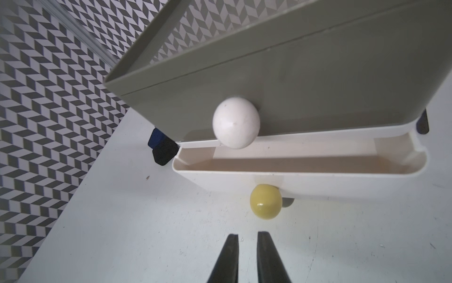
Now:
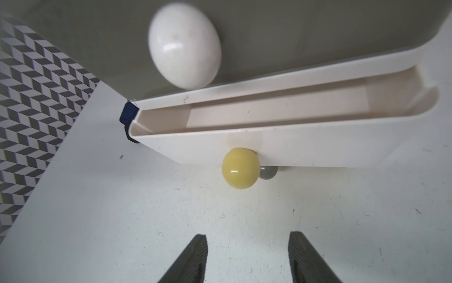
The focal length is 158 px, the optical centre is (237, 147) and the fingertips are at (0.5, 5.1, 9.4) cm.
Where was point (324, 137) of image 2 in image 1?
[337, 181]
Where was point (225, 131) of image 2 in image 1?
[256, 172]
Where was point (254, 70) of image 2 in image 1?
[281, 129]
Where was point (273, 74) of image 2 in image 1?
[295, 133]
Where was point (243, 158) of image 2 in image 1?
[268, 194]
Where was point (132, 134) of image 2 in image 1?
[175, 169]
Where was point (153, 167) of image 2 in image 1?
[176, 189]
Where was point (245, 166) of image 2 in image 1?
[270, 200]
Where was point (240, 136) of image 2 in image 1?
[267, 177]
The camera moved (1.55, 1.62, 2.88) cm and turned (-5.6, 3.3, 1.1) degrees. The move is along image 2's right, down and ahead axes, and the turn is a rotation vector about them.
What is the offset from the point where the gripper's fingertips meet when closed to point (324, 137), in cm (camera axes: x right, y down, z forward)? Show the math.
Same point in image 1: (337, 181)
Lens distortion: small, but non-square pixels can throw off triangulation
Estimated depth ≈ 9.2 cm
Right of the camera = (x − centre x) × depth / focal length = (324 − 237) × 9.2 / 158 = 5.1 cm
Down from the camera = (y − centre y) × depth / focal length = (137 − 147) × 9.2 / 158 = -0.6 cm
Offset = (right, down, depth) − fingertips = (5.1, -0.6, 9.2) − (0.5, 5.1, 9.4) = (4.6, -5.7, -0.2) cm
Would the fingertips close on that exact spot? no
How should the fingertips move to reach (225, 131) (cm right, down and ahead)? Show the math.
Same point in image 1: (256, 172)
Lens distortion: small, but non-square pixels can throw off triangulation
Estimated depth ≈ 10.5 cm
Right of the camera = (x − centre x) × depth / focal length = (225 − 237) × 10.5 / 158 = -0.8 cm
Down from the camera = (y − centre y) × depth / focal length = (131 − 147) × 10.5 / 158 = -1.1 cm
Offset = (right, down, depth) − fingertips = (-0.8, -1.1, 10.5) − (0.5, 5.1, 9.4) = (-1.3, -6.2, 1.1) cm
Would the fingertips close on that exact spot? no
